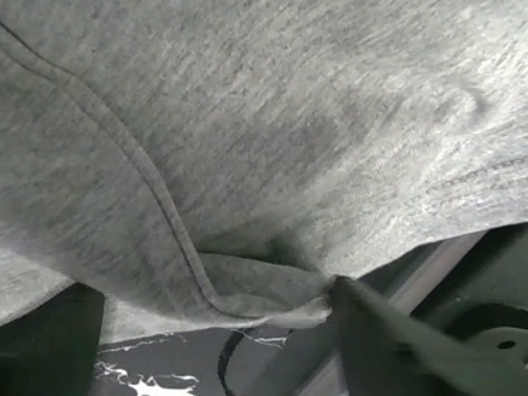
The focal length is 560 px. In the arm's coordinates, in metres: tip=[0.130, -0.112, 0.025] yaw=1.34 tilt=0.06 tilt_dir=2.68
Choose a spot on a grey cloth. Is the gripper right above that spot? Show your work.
Grey cloth: pixel (193, 94)
Spot straight below the gripper: (219, 236)
Gap right in the picture ≈ -0.006 m
Gap up in the picture ≈ 0.050 m
Picture right, in the arm's axes = (cos(yaw), sin(yaw)) = (cos(1.34), sin(1.34)) = (0.229, 0.973)
Picture up, in the arm's axes = (-sin(yaw), cos(yaw)) = (-0.973, 0.229)
Move = gap right · picture right + gap up · picture up = -0.006 · (0.229, 0.973) + 0.050 · (-0.973, 0.229) = (-0.050, 0.006) m
New position = tip + move = (0.130, -0.112) + (-0.050, 0.006) = (0.080, -0.106) m
Distance to move = √((-0.050)² + 0.006²) = 0.050 m
Lined up (within 0.02 m)? 0.050 ≥ 0.02, so no
